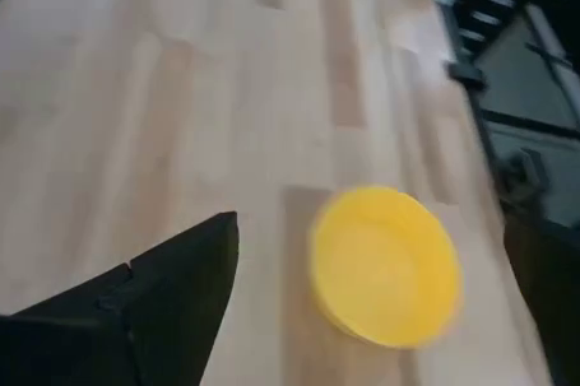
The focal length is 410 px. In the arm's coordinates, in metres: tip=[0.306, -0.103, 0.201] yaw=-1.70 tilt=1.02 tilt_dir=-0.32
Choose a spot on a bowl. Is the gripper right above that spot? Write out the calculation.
Bowl: pixel (386, 264)
Where the gripper would land: (257, 374)
Offset right in the picture ≈ 0.095 m
Offset up in the picture ≈ 0.087 m
Picture right, in the arm's axes = (cos(yaw), sin(yaw)) = (cos(-1.70), sin(-1.70)) = (-0.129, -0.992)
Picture up, in the arm's axes = (-sin(yaw), cos(yaw)) = (0.992, -0.129)
Move = offset right × picture right + offset up × picture up = 0.095 × (-0.129, -0.992) + 0.087 × (0.992, -0.129) = (0.074, -0.105) m
New position = tip + move = (0.306, -0.103) + (0.074, -0.105) = (0.380, -0.208) m
Distance to move = √(0.074² + (-0.105)²) = 0.128 m
Lined up (within 0.02 m)? 0.128 ≥ 0.02, so no
